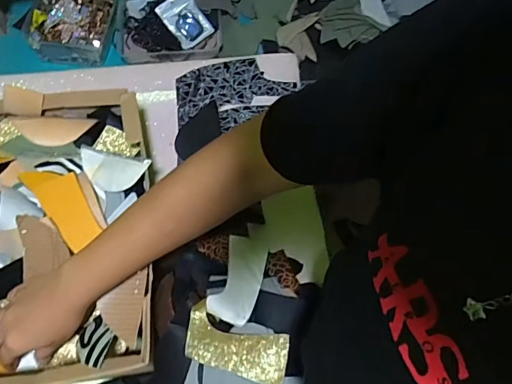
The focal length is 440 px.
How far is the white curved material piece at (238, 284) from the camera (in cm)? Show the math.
Endpoints: (259, 230), (224, 322)
Physical size: about 11.9 cm
Size in pixels = sqrt((259 - 224)^2 + (322 - 230)^2) = 98 px
Depth = focal length * physical size / size in pixels = 440 * 11.9 / 98 = 53.4 cm
